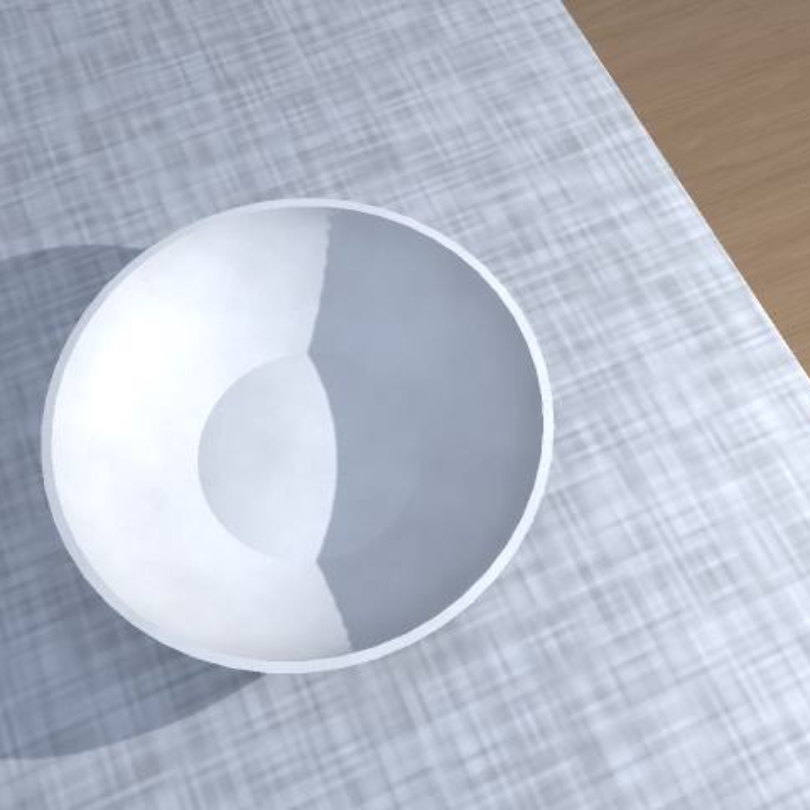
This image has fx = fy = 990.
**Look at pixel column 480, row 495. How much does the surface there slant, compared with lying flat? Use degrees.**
37 deg

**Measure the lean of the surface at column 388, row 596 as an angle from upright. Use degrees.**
53 deg

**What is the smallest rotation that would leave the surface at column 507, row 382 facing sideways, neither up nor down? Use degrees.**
41 deg

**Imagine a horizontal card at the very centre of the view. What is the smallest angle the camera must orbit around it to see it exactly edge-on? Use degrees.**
67 deg

